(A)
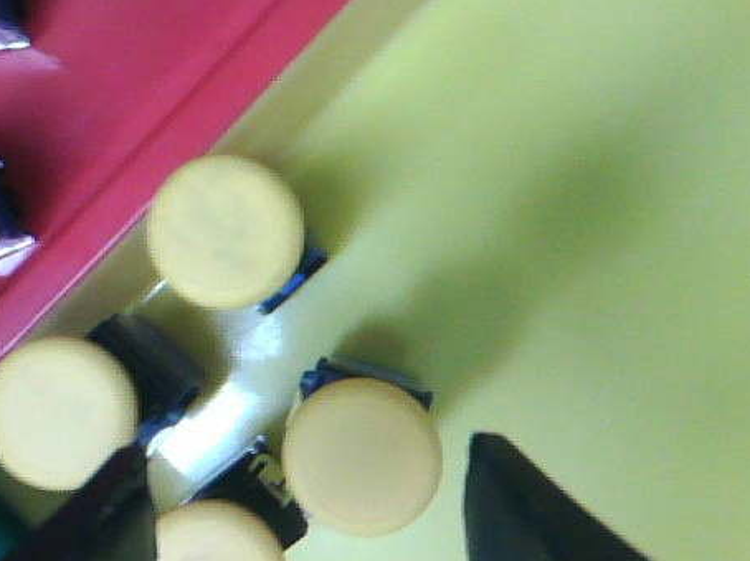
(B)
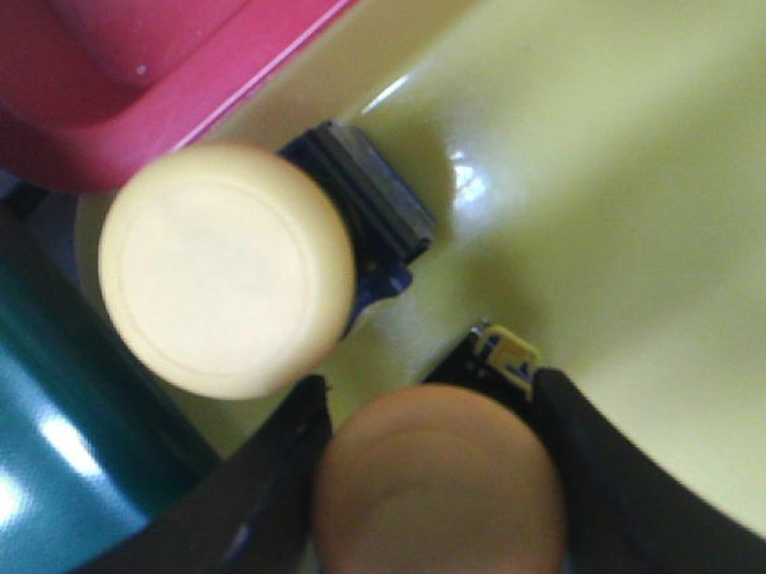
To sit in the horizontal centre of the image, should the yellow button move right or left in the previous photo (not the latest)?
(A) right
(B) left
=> A
